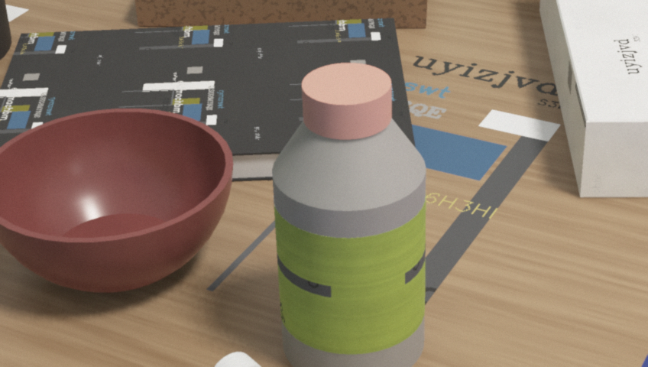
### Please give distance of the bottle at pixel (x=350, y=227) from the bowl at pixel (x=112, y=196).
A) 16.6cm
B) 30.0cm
A

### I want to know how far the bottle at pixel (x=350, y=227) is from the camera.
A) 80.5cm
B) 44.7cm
B

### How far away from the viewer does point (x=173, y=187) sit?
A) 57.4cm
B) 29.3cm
A

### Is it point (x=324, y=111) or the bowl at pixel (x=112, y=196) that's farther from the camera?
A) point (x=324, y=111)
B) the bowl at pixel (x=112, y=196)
B

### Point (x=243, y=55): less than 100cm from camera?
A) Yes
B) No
A

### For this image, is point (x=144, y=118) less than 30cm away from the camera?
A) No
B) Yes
A

